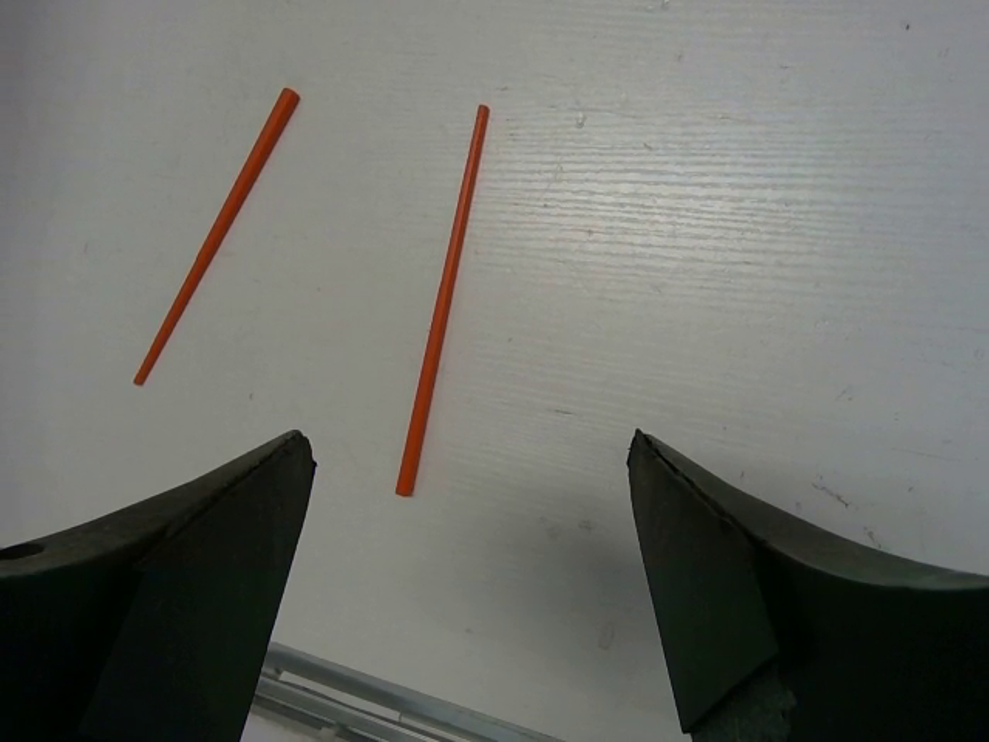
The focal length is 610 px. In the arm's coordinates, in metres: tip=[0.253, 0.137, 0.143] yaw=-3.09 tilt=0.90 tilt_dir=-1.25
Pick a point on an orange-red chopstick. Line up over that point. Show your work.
Orange-red chopstick: pixel (286, 101)
Where the gripper would land: (573, 410)
Offset right in the picture ≈ -0.146 m
Offset up in the picture ≈ 0.153 m
Picture right, in the arm's axes = (cos(yaw), sin(yaw)) = (cos(-3.09), sin(-3.09)) = (-0.999, -0.052)
Picture up, in the arm's axes = (-sin(yaw), cos(yaw)) = (0.052, -0.999)
Move = offset right × picture right + offset up × picture up = -0.146 × (-0.999, -0.052) + 0.153 × (0.052, -0.999) = (0.154, -0.145) m
New position = tip + move = (0.253, 0.137) + (0.154, -0.145) = (0.407, -0.008) m
Length of the move = √(0.154² + (-0.145)²) = 0.212 m
Lined up before moving (within 0.02 m)? 0.212 ≥ 0.02, so no
